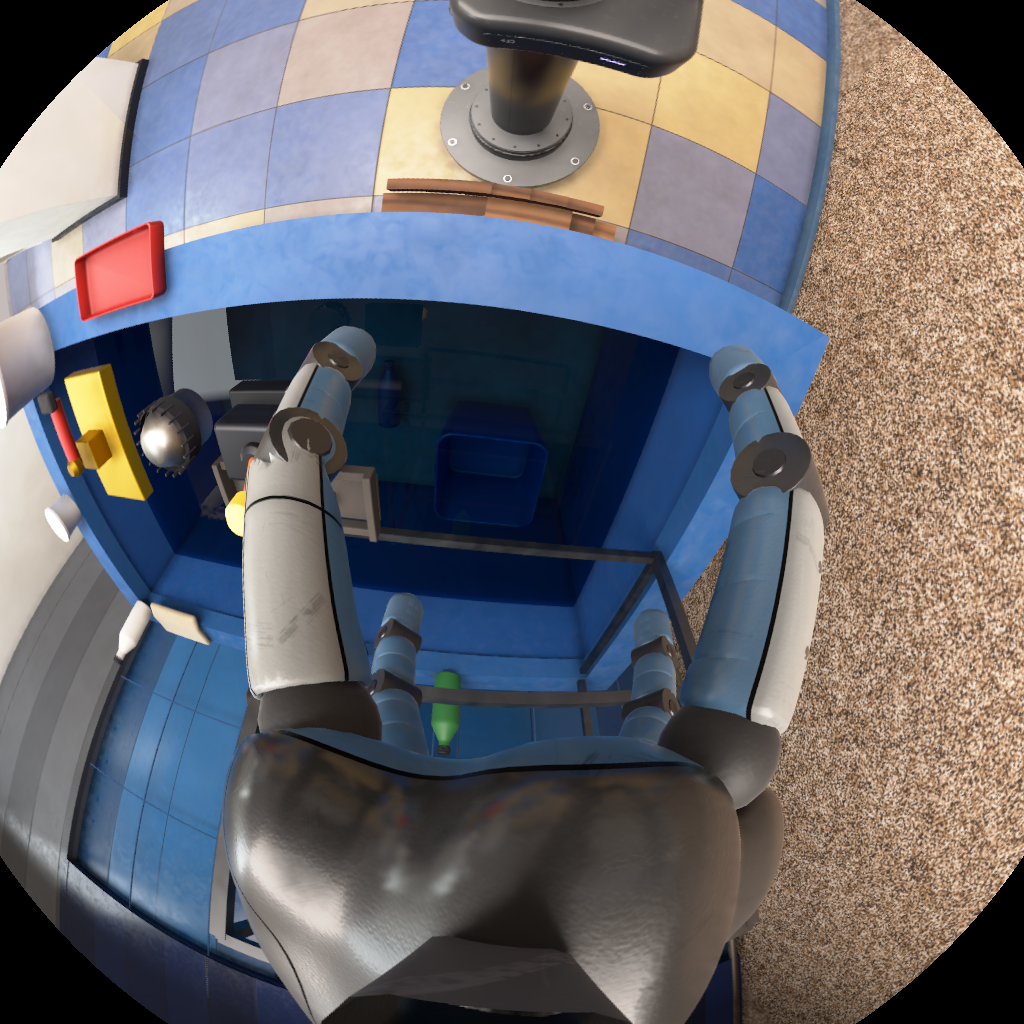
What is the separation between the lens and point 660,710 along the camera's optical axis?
4.32 inches

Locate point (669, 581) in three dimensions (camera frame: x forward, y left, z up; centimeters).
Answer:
(60.6, -27.7, -12.2)

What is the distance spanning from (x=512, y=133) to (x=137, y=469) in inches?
46.62

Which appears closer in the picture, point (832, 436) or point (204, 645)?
point (832, 436)

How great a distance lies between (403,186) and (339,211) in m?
0.42

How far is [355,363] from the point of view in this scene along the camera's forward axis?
0.294 feet

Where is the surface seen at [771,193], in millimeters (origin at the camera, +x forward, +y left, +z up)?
(752, -944, 1158)

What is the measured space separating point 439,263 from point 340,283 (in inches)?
4.50

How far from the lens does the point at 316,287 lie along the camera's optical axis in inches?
12.86

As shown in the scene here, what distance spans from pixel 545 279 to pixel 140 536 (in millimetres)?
1371

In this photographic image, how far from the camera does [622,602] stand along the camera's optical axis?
80.7 centimetres

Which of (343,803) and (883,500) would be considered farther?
(883,500)

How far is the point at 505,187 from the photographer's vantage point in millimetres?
657

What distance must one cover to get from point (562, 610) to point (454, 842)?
3.814 feet

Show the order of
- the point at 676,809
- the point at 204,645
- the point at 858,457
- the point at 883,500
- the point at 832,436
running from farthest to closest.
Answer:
the point at 204,645
the point at 832,436
the point at 858,457
the point at 883,500
the point at 676,809

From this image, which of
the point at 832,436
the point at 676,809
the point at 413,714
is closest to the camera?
the point at 676,809

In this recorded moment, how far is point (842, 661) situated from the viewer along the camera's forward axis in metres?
0.74

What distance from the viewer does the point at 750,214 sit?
32.61 inches

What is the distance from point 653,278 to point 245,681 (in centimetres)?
191.2

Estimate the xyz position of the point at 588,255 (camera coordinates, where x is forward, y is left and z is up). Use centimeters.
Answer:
(32.2, -8.1, 27.1)

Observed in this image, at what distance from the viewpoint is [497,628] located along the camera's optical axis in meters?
1.05

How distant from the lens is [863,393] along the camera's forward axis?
2.413ft
